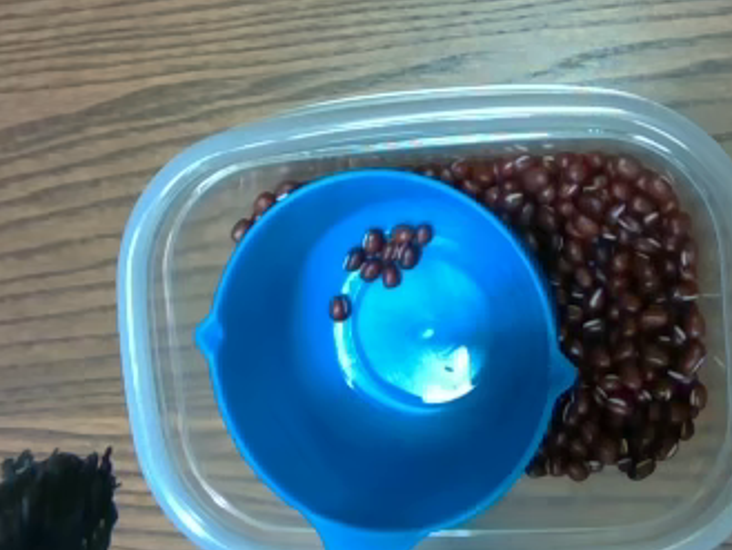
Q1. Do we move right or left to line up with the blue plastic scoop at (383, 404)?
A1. Left.

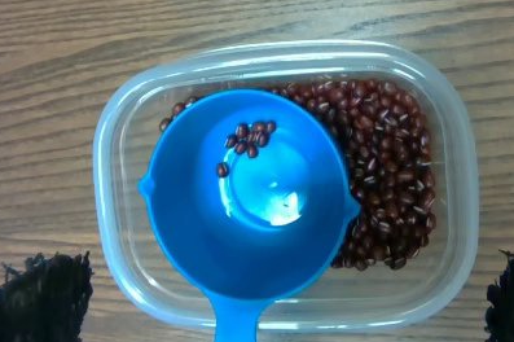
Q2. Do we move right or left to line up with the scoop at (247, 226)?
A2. Left.

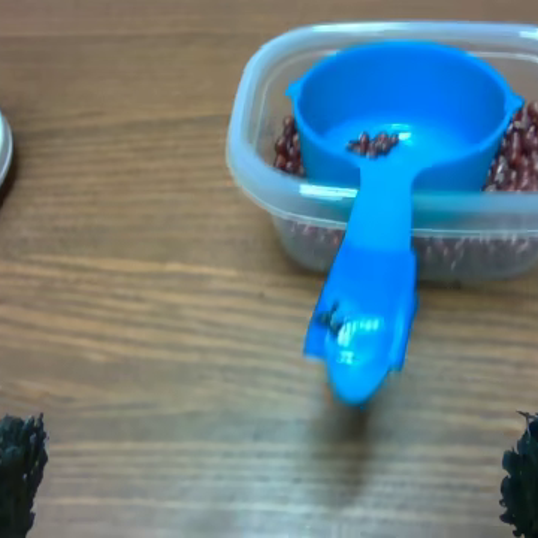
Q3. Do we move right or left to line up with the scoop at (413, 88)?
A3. Right.

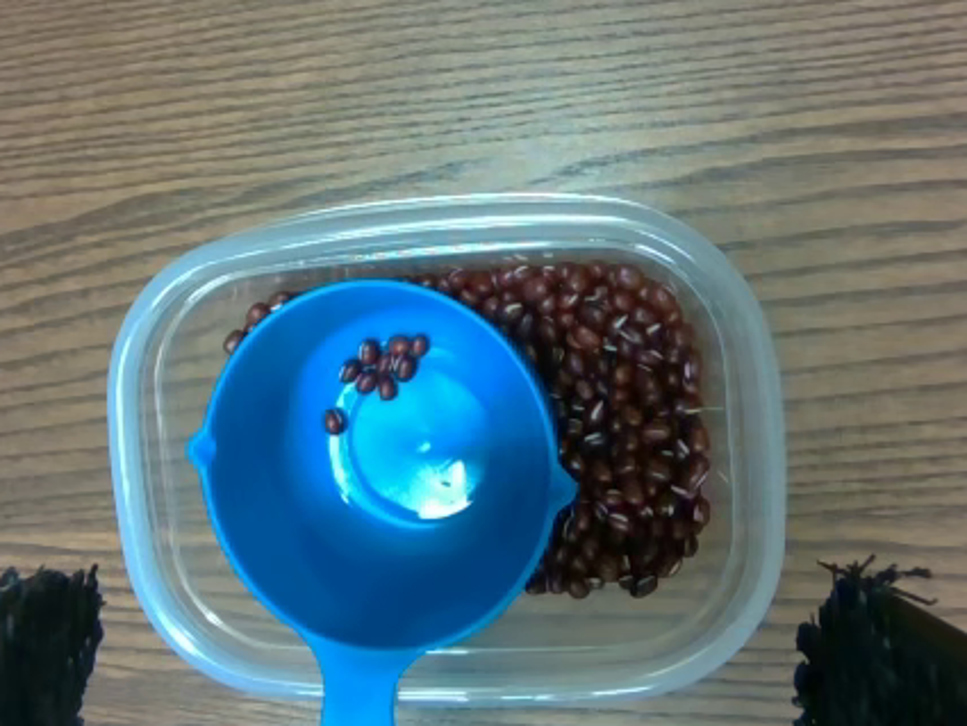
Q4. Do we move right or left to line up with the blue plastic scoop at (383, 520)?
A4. Left.

